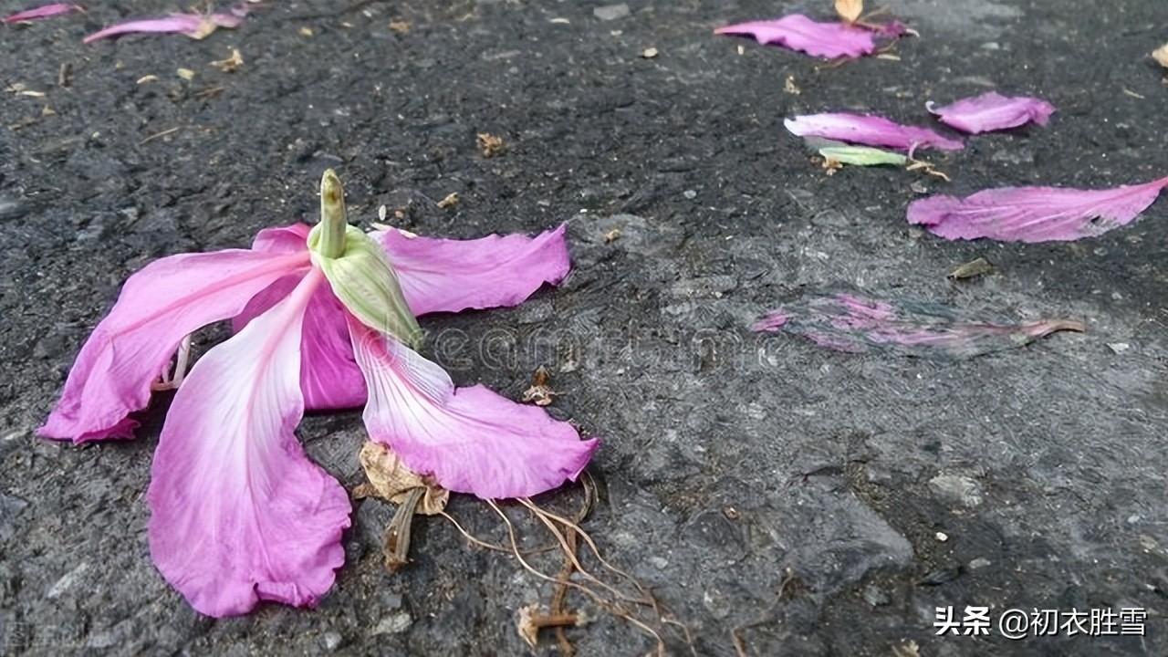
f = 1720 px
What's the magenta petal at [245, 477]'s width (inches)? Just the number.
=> 1.2
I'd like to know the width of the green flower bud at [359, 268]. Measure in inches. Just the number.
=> 0.4
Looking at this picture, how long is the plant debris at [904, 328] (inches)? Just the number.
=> 2.5
